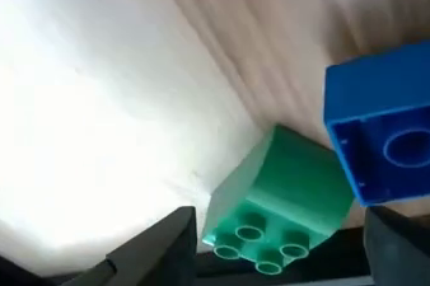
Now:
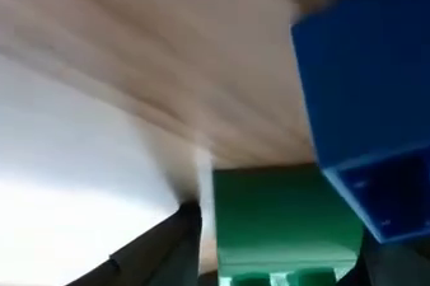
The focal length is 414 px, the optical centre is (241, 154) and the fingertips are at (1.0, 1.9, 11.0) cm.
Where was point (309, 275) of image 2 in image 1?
[291, 231]
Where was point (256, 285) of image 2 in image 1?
[253, 220]
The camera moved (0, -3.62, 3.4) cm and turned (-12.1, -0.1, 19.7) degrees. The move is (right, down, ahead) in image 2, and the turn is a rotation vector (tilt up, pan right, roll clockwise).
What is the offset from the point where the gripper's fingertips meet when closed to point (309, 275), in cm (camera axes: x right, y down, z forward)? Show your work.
Match in image 1: (291, 231)
Lens distortion: small
Without the rotation = (291, 231) rotated by (12.1, 0.1, -19.7) degrees = (299, 123)
Shift in y = 123 − 275 = -152 px
Pixels from centre = 123 − 154 = -31 px
Depth = (focal length × move down − pixels from centre × move ahead) ÷ shift = (414 × (-3.62) − (-31) × 3.4) ÷ (-152) = (-1498.68 − (-105.4)) ÷ (-152) = -1393.28 ÷ (-152) = 9.2 cm
Right of the camera = (x − centre x) × depth ÷ focal length = (309 − 241) × 9.2 ÷ 414 = 1.5 cm
Down from the camera = (y − centre y) × depth ÷ focal length = (275 − 154) × 9.2 ÷ 414 = 2.7 cm
Offset = (right, down, depth) − fingertips = (1.5, 2.7, 9.2) − (1.0, 1.9, 11.0) = (0.5, 0.8, -1.8) cm
Between the fingers? yes
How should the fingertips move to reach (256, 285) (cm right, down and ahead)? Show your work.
Match in image 1: (253, 220)
Lens distortion: small
Without the rotation = (253, 220) rotated by (12.1, 0.1, -19.7) degrees = (260, 126)
Shift in y = 126 − 285 = -159 px
Pixels from centre = 126 − 154 = -28 px
Depth = (focal length × move down − pixels from centre × move ahead) ÷ shift = (414 × (-3.62) − (-28) × 3.4) ÷ (-159) = (-1498.68 − (-95.2)) ÷ (-159) = -1403.48 ÷ (-159) = 8.8 cm
Right of the camera = (x − centre x) × depth ÷ focal length = (256 − 241) × 8.8 ÷ 414 = 0.3 cm
Down from the camera = (y − centre y) × depth ÷ focal length = (285 − 154) × 8.8 ÷ 414 = 2.8 cm
Offset = (right, down, depth) − fingertips = (0.3, 2.8, 8.8) − (1.0, 1.9, 11.0) = (-0.7, 0.9, -2.2) cm
Between the fingers? yes
